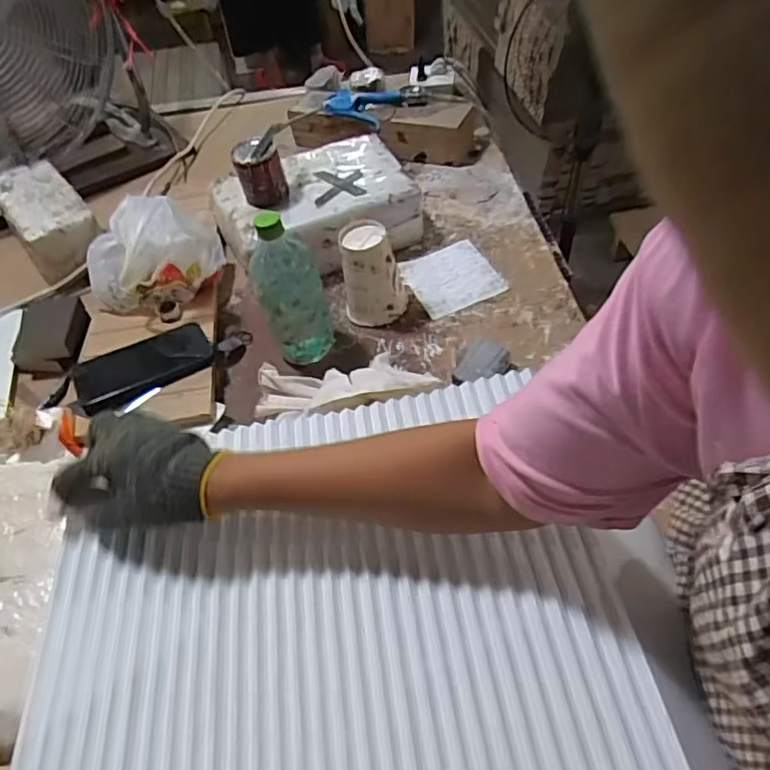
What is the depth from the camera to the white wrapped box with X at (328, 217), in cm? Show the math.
Edges: (227, 244), (415, 182)
True size parallel to the image plane ≈ 30.6 cm
Size in pixels = √((415 - 227)² + (244 - 182)²) = 198 px
Focal length ≈ 610 px
Depth = focal length × true size / size in pixels = 610 × 30.6 / 198 = 94.3 cm
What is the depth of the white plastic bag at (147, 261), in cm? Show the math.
Edges: (86, 255), (225, 255)
True size parallel to the image plane ≈ 19.6 cm
Size in pixels = 225 - 86 = 139 px
Depth = focal length × true size / size in pixels = 610 × 19.6 / 139 = 86.0 cm
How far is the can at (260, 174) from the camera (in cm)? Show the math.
Edges: (250, 139), (272, 209)
True size parallel to the image plane ≈ 10.6 cm
Size in pixels = √((272 - 250)² + (209 - 139)²) = 73 px
Depth = focal length × true size / size in pixels = 610 × 10.6 / 73 = 88.6 cm
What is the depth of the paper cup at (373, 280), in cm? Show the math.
Edges: (365, 220), (379, 327)
True size parallel to the image plane ≈ 14.6 cm
Size in pixels = √((379 - 365)² + (327 - 220)²) = 108 px
Depth = focal length × true size / size in pixels = 610 × 14.6 / 108 = 82.5 cm
